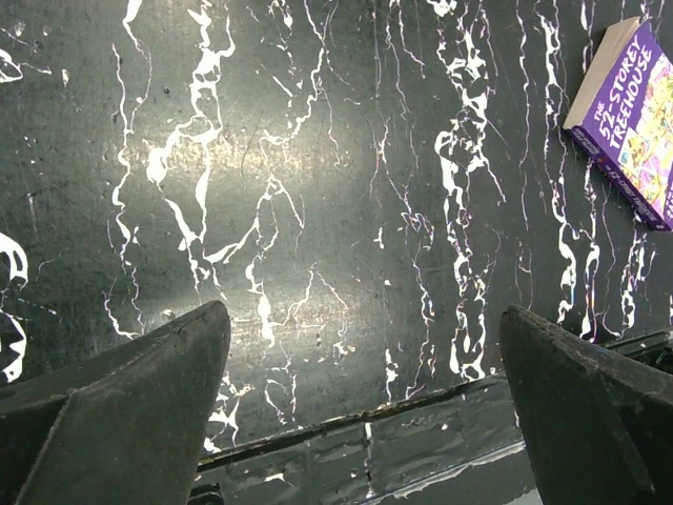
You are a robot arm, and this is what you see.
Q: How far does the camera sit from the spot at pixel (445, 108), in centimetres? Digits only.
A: 36.7
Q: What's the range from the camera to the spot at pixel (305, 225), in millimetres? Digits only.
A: 320
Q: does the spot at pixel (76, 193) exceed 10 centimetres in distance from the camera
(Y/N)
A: Y
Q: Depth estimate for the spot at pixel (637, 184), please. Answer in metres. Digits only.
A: 0.452
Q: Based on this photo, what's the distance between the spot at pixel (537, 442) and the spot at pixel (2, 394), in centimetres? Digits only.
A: 11.6
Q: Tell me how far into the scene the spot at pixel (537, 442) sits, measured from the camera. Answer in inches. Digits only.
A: 4.4
